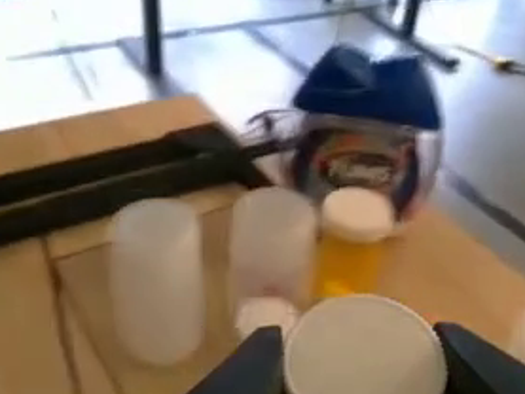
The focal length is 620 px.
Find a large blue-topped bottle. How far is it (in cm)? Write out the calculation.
Location: (366, 133)
Edge pixels: (299, 120), (441, 144)
Size in the image = sqrt((441 - 299)^2 + (144 - 120)^2) = 144 px
Real size: about 6.7 cm
Depth = focal length * real size / size in the image = 620 * 6.7 / 144 = 28.8 cm
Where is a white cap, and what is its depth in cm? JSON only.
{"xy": [362, 347], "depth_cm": 9.8}
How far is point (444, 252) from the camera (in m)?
0.321
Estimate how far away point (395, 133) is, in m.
0.277
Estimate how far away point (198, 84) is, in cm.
261.5
